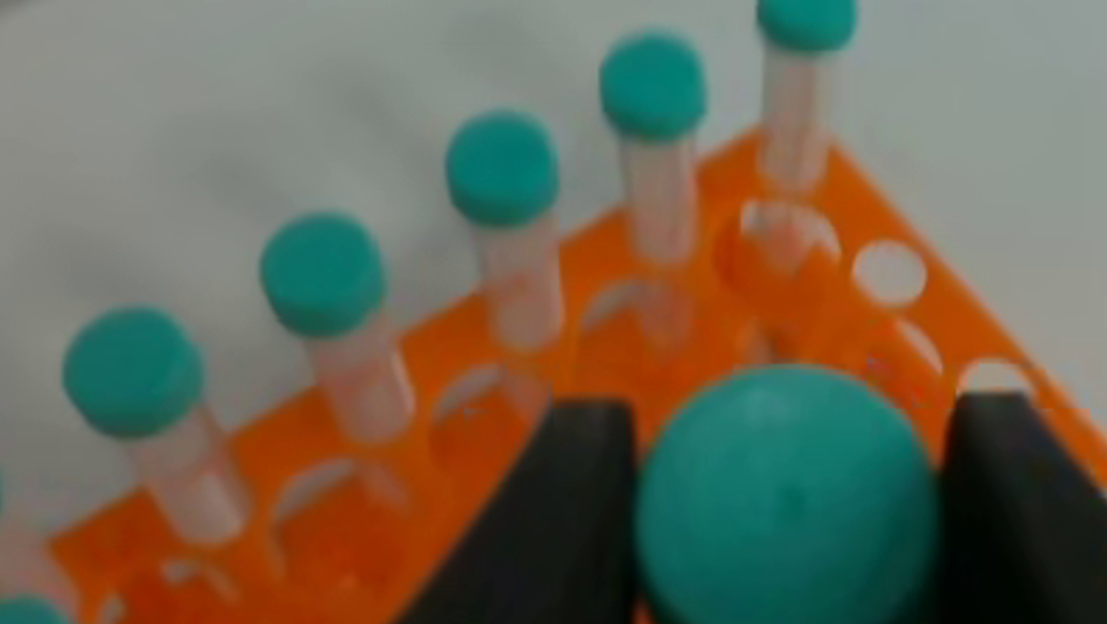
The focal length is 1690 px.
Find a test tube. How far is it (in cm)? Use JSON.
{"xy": [784, 502], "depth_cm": 11.2}
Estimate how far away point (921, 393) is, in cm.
38.1
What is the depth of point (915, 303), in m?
0.396
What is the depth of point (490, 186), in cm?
30.4
